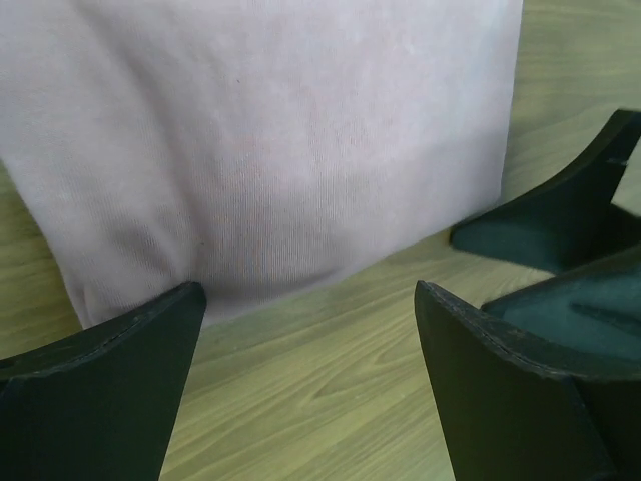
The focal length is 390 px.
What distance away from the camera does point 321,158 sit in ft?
0.534

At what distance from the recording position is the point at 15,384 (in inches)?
2.35

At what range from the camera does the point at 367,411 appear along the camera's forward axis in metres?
0.245

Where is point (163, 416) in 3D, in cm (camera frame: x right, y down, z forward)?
(-4.7, 5.0, 11.4)

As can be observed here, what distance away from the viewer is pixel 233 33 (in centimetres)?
13.1

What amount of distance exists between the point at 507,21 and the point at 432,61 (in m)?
0.063

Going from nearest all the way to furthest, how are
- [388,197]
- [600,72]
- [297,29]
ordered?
[297,29] → [388,197] → [600,72]

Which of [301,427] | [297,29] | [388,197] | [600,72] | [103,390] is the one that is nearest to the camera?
[103,390]

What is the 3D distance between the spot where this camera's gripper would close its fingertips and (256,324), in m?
0.041

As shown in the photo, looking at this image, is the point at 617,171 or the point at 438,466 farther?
the point at 438,466

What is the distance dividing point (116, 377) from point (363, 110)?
0.137 meters

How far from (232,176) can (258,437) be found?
0.439 feet

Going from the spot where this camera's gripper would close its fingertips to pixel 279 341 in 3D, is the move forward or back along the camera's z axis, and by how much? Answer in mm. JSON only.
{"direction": "forward", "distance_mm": 38}

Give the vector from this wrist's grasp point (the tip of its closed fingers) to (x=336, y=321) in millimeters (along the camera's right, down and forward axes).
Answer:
(13, 23, 57)

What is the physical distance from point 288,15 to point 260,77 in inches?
0.98

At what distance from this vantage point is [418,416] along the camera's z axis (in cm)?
28.4

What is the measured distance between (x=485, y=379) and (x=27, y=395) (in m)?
0.087

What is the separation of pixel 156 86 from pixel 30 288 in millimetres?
75

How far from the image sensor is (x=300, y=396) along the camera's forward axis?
0.678ft

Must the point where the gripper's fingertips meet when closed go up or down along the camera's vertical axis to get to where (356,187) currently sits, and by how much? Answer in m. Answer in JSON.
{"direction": "up", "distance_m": 0.042}

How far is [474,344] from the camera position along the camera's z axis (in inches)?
3.62

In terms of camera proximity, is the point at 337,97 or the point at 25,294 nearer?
the point at 25,294

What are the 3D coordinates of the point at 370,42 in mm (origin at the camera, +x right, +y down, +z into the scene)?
(20, -85, 163)

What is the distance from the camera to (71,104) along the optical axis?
0.377 ft

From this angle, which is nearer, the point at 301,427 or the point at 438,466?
the point at 301,427

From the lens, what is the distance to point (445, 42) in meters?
0.186

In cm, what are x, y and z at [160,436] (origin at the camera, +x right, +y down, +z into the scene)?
(-4.7, 5.5, 11.2)
